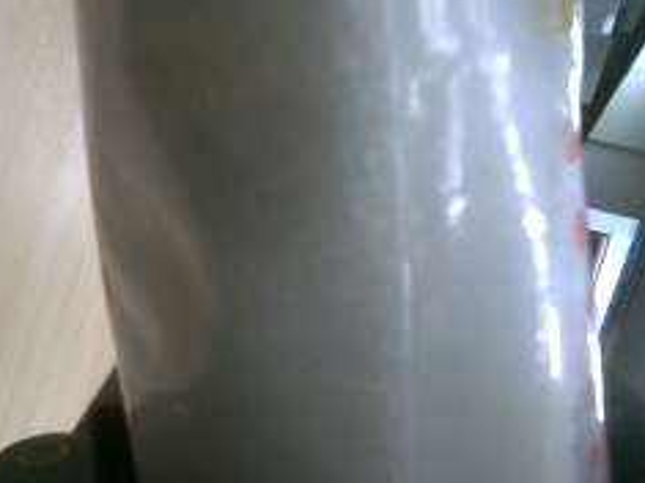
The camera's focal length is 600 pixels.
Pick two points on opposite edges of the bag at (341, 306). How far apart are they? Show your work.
Actual span ~ 5.4 cm
Endpoints: (111, 323), (585, 290)
Apparent span = sqrt((585 - 111)**2 + (323 - 290)**2) = 475 px
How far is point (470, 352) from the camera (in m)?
0.06
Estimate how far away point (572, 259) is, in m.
0.06
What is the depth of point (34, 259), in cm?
24.6
